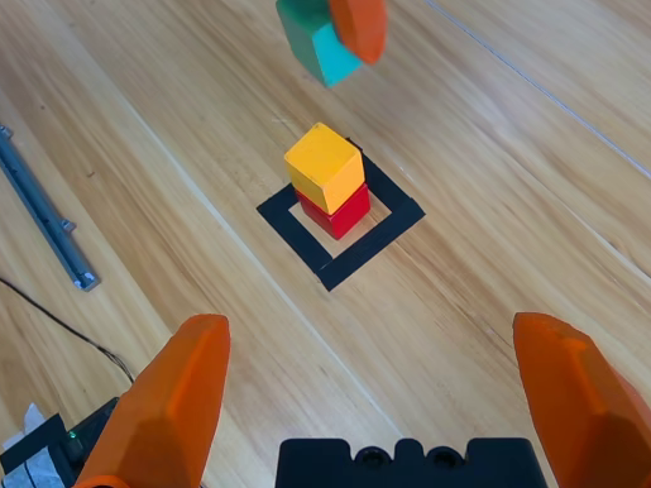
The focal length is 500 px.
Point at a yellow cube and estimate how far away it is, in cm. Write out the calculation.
Location: (325, 166)
Edges: (297, 142), (353, 192)
Size in the image = √((353 - 297)² + (192 - 142)²) = 75 px
Actual size ≈ 5.3 cm
Depth = focal length · actual size / size in the image = 500 · 5.3 / 75 = 35.3 cm
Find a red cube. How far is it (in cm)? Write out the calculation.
Location: (336, 224)
Edges: (309, 216), (369, 209)
Size in the image = √((369 - 309)² + (216 - 209)²) = 60 px
Actual size ≈ 4.9 cm
Depth = focal length · actual size / size in the image = 500 · 4.9 / 60 = 40.8 cm
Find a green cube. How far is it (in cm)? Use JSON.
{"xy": [331, 65], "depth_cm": 28.6}
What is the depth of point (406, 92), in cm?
44.3
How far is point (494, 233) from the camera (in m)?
0.40
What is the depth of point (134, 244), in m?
0.43
